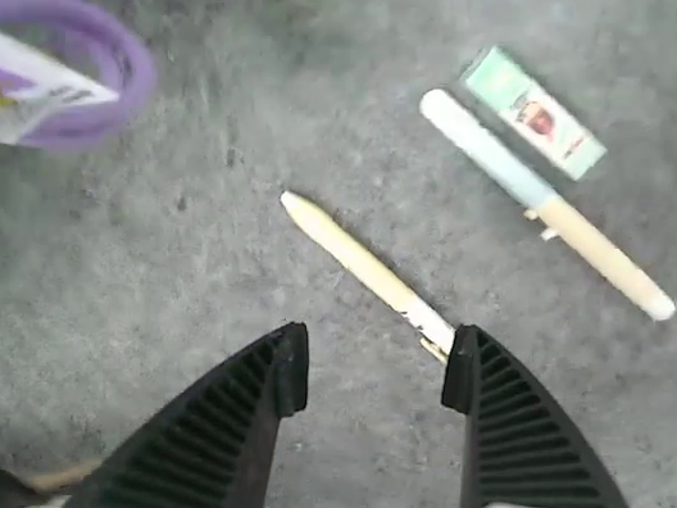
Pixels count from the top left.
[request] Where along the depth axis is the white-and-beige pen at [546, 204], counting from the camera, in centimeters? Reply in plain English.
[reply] Somewhere near 23.4 cm.
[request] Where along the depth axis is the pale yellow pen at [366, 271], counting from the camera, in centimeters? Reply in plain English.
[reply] Somewhere near 23.7 cm.
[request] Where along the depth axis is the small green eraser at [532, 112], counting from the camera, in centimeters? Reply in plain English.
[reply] Somewhere near 22.5 cm.
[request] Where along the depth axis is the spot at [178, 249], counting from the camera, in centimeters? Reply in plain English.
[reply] Somewhere near 24.1 cm.
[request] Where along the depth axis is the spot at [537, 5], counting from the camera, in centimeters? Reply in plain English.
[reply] Somewhere near 21.9 cm.
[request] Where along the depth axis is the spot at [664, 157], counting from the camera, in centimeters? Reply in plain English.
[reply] Somewhere near 23.2 cm.
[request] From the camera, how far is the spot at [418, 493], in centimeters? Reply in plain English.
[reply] 26.9 cm, roughly.
